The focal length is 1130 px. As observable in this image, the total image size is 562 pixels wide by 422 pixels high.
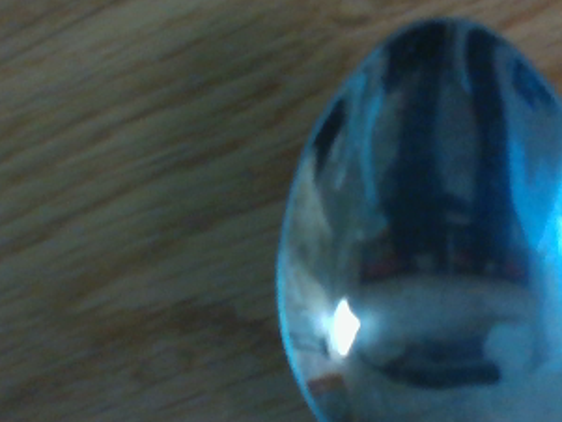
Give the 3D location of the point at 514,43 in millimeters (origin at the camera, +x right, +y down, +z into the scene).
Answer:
(34, -24, 168)

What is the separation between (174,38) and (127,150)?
0.060ft

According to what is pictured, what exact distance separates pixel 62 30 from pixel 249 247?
0.043 meters

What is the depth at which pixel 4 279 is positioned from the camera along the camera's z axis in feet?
0.546

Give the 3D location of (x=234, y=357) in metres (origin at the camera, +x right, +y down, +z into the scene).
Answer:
(-0.007, 0.021, 0.165)

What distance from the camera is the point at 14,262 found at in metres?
0.167

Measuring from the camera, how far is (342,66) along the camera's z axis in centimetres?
16.8

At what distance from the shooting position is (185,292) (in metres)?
0.166

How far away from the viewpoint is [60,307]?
0.166 metres

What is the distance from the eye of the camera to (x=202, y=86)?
0.552 feet

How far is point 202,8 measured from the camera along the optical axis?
16.9 cm

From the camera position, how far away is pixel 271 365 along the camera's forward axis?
165mm

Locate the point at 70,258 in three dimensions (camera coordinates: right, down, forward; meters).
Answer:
(-0.031, 0.007, 0.167)

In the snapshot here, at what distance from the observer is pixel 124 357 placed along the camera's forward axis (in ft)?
0.542
